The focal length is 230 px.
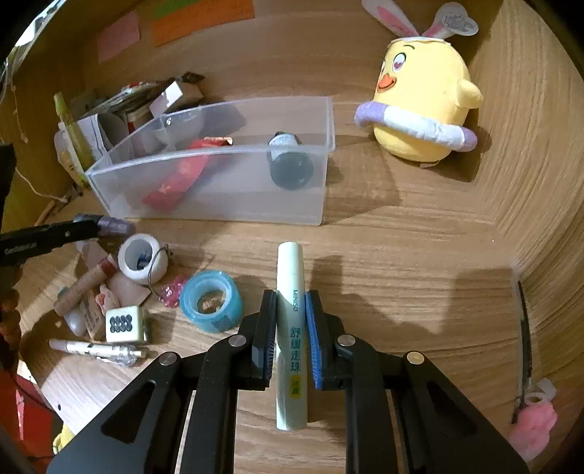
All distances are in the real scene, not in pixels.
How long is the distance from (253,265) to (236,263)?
1.4cm

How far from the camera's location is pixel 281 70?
293mm

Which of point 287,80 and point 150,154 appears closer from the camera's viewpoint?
point 150,154

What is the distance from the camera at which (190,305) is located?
13.1 cm

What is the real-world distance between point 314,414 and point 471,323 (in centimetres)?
12.3

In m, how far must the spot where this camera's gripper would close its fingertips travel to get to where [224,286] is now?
0.043

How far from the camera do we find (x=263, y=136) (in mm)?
283

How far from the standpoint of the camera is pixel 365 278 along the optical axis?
15.2 centimetres

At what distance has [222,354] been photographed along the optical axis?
0.068 meters

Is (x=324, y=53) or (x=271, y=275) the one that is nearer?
(x=271, y=275)

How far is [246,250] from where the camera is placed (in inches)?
7.00

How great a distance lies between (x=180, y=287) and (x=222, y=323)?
0.156ft

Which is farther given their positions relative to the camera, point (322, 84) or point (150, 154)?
point (322, 84)

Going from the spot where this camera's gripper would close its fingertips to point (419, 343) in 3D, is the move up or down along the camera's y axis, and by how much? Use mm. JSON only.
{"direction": "down", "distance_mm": 26}

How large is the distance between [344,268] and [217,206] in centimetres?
11.8

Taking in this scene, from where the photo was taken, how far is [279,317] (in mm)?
108

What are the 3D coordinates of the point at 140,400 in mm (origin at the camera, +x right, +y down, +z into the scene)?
(-46, 49, 46)

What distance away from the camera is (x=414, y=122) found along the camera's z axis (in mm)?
170

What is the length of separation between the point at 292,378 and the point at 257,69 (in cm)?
41.2

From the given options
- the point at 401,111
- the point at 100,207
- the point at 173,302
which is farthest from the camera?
the point at 100,207

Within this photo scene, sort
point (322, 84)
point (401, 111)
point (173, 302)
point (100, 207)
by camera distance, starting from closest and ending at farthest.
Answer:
point (173, 302)
point (401, 111)
point (100, 207)
point (322, 84)

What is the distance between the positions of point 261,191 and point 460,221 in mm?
197

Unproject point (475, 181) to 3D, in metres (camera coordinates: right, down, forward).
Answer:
(0.246, -0.081, 0.212)

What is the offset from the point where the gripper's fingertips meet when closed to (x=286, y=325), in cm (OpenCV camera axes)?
(-0.2, 0.3, -2.4)

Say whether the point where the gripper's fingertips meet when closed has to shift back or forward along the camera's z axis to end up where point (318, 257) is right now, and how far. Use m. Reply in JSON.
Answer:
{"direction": "forward", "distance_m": 0.038}

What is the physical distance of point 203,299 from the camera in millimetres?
150

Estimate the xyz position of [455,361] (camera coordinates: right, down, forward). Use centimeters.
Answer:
(10.8, 7.6, 10.0)
